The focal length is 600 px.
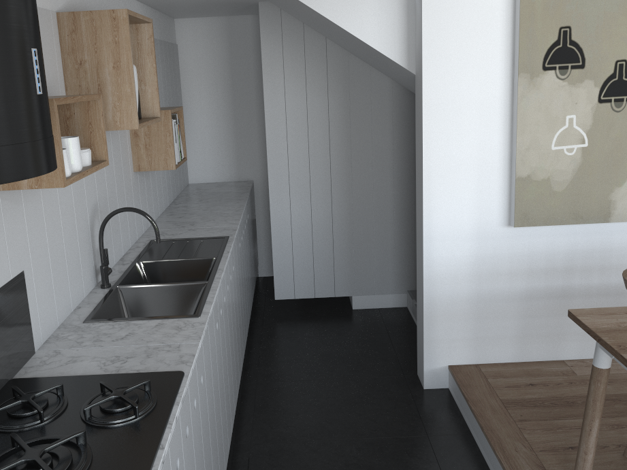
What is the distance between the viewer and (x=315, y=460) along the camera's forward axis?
9.57 ft

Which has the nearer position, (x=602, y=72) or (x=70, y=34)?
(x=70, y=34)

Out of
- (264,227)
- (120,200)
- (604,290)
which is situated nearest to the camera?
(120,200)

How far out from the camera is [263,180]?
17.2 feet

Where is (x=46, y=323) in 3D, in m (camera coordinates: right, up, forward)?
(-0.97, -0.32, 2.17)

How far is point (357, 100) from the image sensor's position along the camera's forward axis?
4.25 m

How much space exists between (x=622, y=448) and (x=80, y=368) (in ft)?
7.43

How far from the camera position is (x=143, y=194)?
11.9 feet

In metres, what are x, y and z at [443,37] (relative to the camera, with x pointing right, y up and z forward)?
(0.65, 0.99, 3.00)

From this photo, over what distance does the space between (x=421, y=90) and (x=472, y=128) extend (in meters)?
0.33

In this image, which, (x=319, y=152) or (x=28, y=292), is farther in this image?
(x=319, y=152)

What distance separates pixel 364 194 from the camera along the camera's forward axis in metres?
4.43

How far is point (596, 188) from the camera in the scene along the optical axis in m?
3.18

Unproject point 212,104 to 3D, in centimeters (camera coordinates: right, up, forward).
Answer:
(-86, 112, 505)

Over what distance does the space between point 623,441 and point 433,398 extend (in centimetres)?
95

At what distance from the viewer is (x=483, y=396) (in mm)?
3144

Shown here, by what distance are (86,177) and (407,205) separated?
8.22 feet

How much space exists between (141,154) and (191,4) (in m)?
1.27

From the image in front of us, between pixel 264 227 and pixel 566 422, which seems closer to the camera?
pixel 566 422

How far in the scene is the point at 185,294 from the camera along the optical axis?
106 inches

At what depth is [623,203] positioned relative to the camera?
3.21 metres

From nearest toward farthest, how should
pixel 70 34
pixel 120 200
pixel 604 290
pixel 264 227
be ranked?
pixel 70 34
pixel 120 200
pixel 604 290
pixel 264 227

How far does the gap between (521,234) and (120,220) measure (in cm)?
214
